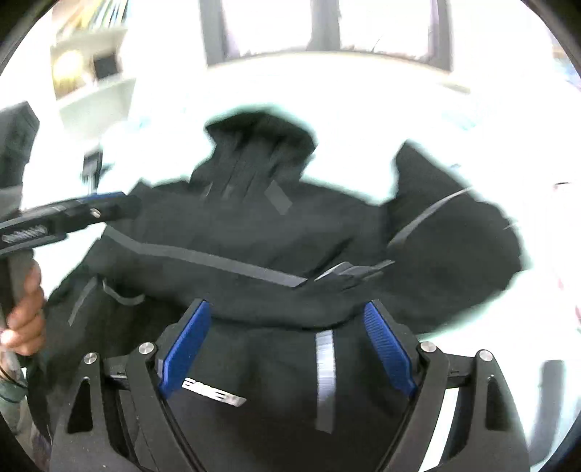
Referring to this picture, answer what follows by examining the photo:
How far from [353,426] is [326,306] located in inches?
4.90

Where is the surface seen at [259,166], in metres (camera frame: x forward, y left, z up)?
(0.460, 0.059, 0.168)

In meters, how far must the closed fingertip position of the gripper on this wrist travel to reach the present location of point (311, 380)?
0.101

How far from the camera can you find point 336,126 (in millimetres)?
602

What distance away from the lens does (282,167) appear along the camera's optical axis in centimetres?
44.9

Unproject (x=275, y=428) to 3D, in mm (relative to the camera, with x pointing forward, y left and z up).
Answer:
(141, 9, -153)

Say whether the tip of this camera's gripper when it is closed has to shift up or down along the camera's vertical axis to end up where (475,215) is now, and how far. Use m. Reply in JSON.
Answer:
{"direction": "up", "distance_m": 0.067}

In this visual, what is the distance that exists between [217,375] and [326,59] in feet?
3.518

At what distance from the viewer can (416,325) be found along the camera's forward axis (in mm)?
182

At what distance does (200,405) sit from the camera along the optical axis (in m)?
0.152

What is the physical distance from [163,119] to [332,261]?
3.748ft

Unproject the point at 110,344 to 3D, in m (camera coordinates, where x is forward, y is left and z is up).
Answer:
(0.194, 0.219, -0.124)

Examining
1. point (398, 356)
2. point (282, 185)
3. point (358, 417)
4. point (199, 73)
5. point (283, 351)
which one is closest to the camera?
point (398, 356)

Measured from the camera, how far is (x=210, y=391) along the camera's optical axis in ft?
0.535

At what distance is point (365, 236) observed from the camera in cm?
29.2

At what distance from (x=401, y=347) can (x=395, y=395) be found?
130 mm

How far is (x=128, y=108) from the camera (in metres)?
0.926

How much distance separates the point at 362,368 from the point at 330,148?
48.4cm

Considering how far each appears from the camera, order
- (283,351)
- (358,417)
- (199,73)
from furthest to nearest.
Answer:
(199,73) > (283,351) > (358,417)

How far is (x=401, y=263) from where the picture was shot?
0.217 metres

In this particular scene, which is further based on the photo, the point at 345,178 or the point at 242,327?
the point at 345,178

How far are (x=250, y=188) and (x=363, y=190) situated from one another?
215mm

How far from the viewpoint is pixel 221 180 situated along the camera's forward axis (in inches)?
17.35

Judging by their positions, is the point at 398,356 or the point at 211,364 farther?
the point at 211,364

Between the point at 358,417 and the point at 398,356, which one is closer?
the point at 398,356

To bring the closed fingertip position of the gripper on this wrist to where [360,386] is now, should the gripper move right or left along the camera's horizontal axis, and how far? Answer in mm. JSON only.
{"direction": "right", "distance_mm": 65}

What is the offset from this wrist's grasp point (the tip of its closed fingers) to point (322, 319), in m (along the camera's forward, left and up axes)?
(0.086, -0.035, -0.039)
